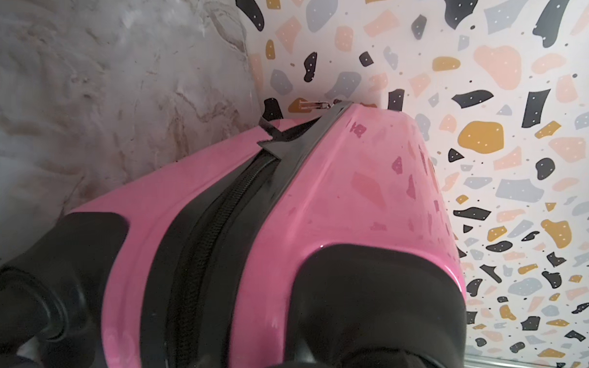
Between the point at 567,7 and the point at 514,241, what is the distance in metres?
0.354

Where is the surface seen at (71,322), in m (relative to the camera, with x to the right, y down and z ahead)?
(-0.108, 0.063, 0.162)

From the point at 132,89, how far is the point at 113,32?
0.038m

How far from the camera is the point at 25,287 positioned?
0.159m

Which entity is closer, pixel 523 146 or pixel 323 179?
pixel 323 179

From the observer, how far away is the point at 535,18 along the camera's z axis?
0.359m

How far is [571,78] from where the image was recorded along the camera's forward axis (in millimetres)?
385

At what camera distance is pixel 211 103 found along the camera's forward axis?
368mm

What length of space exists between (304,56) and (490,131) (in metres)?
0.279

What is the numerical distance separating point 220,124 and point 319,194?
0.809 ft

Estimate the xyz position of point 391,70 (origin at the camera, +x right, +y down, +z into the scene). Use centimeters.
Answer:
(13.1, -14.2, 43.5)

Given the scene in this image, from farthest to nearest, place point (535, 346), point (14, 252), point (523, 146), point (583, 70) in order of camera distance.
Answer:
point (535, 346) > point (523, 146) > point (583, 70) > point (14, 252)

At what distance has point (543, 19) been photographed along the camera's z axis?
1.171 ft

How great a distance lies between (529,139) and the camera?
0.441 metres

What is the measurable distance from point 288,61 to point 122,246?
36.2 cm

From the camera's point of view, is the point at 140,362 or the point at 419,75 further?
the point at 419,75

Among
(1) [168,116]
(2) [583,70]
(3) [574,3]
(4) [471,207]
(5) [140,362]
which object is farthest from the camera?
(4) [471,207]

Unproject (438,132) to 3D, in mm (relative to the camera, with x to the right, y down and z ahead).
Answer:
(211, -69, 470)

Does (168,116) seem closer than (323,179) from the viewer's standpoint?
No

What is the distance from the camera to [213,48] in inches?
14.55

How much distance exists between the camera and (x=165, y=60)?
0.296 meters

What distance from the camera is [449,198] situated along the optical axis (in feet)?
1.752

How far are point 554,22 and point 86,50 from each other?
45.7 centimetres
